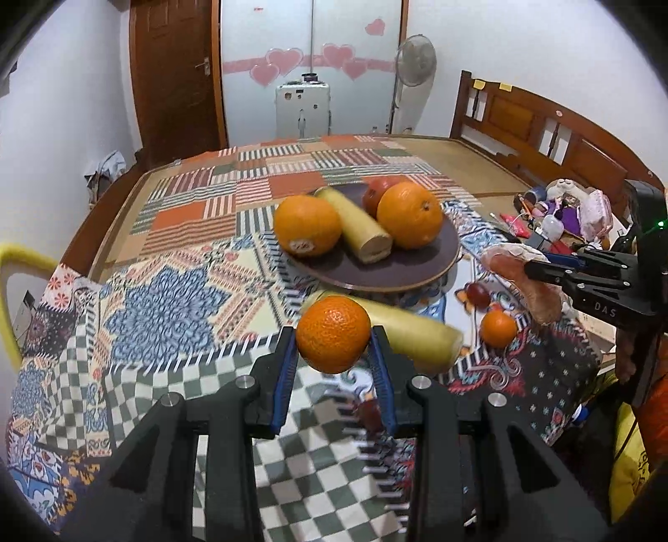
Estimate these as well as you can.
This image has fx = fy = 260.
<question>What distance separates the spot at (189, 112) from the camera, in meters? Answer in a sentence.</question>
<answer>In this image, the depth of the spot at (189, 112) is roughly 1.842 m.</answer>
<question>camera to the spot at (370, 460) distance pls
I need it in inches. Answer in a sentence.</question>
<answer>The spot at (370, 460) lies at roughly 4.9 in from the camera.</answer>
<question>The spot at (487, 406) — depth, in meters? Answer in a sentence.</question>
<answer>Along the camera's viewing axis, the spot at (487, 406) is 0.061 m out.</answer>
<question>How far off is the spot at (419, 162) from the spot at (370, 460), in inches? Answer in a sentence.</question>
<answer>In the real scene, the spot at (370, 460) and the spot at (419, 162) are separated by 43.8 in, point to point.</answer>
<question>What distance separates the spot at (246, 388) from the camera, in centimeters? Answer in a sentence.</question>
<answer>The spot at (246, 388) sits 7.2 cm from the camera.</answer>
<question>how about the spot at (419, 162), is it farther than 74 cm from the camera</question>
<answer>yes</answer>
